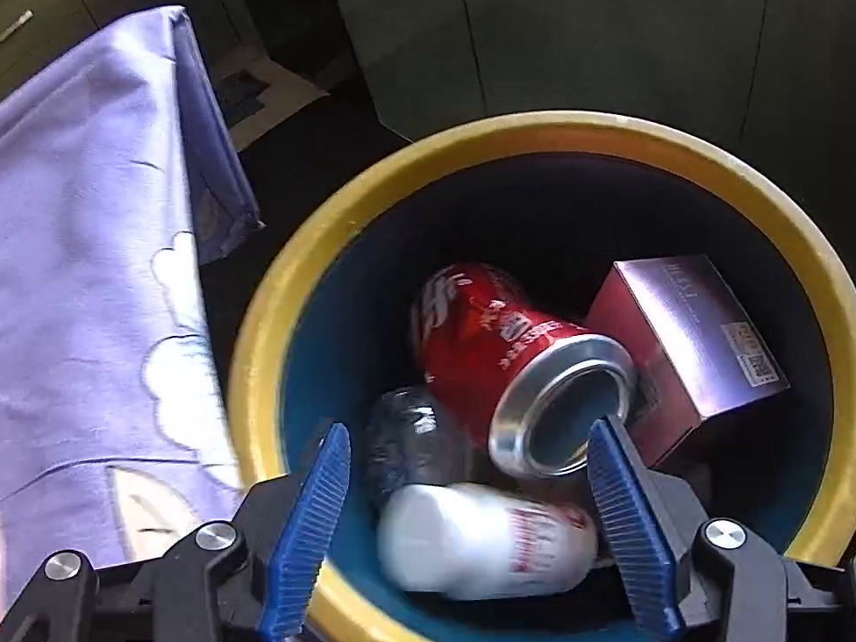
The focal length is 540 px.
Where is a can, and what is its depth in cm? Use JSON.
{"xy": [527, 381], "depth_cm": 19.6}
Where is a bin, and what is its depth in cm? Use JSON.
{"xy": [556, 195], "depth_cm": 25.4}
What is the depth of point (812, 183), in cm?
42.5
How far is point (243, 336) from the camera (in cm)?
20.1
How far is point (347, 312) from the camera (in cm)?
24.6
